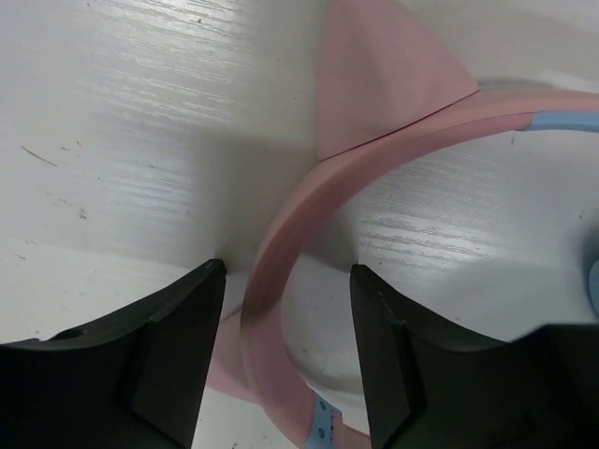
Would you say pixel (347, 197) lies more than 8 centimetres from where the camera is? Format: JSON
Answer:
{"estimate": true}
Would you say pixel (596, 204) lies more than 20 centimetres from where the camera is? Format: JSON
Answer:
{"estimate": false}
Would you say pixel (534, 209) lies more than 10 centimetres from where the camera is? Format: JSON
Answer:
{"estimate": true}
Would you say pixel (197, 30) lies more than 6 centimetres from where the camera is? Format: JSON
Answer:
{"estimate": true}
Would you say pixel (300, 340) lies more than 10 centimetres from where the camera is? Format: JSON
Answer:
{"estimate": true}
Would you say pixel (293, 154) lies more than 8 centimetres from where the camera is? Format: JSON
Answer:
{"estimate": true}
